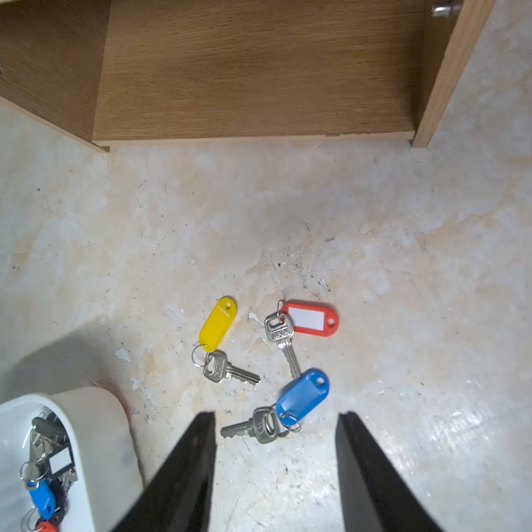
Hey, if someone wanted to slide the red tag at column 314, row 318 so it lines up with the gripper, would they push it right or left in the photo?
Answer: Left
After the gripper moves 4 centimeters in its pointing direction, are the fingertips beyond the point level with the blue tag at column 309, row 390?
Answer: Nope
In this wrist-camera shot, is the yellow oval plastic tag at column 223, row 314 to the right or the left of the red tag at column 314, row 318?
Answer: Left
The blue tag at column 309, row 390 is the target. Which way does the yellow oval plastic tag at column 223, row 314 have to move in the image to reach it, right or left?
Answer: Right
